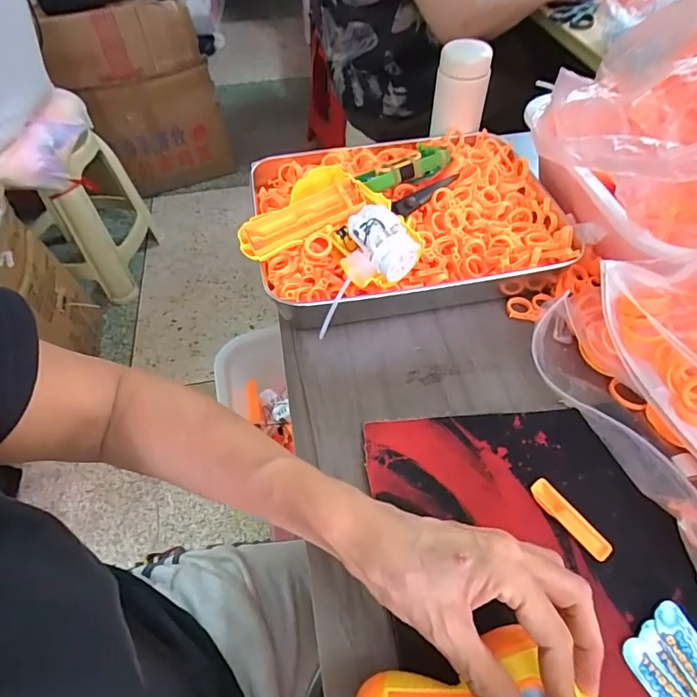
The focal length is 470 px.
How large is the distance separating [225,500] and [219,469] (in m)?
0.023

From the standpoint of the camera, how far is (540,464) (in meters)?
0.365

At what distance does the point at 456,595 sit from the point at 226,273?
1.381m

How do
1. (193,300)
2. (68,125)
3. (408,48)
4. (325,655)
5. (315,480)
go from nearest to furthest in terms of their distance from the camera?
1. (315,480)
2. (325,655)
3. (408,48)
4. (68,125)
5. (193,300)

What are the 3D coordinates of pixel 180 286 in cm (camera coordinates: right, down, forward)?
(-53.3, -19.7, 148.3)

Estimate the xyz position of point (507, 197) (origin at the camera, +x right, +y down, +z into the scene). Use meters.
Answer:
(0.175, -0.166, 0.513)

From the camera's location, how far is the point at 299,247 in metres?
0.440

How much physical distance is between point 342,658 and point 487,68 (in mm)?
578

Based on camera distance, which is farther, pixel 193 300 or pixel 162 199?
pixel 162 199

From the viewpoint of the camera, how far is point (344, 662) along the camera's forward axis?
29.1 centimetres

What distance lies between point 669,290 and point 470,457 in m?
0.209

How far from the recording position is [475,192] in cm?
50.0

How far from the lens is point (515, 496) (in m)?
0.350

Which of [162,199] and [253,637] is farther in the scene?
[162,199]

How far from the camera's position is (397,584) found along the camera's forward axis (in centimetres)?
23.4

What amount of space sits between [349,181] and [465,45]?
10.11 inches

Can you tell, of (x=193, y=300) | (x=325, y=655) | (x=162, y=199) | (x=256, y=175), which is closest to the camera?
(x=325, y=655)

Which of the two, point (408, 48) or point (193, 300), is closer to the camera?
point (408, 48)

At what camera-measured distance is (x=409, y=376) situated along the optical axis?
1.376 feet

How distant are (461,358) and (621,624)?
0.224 metres

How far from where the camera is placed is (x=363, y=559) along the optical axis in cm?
24.2

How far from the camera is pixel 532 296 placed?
47.3cm

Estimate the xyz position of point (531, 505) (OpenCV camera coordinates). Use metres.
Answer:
(0.135, 0.115, 0.344)
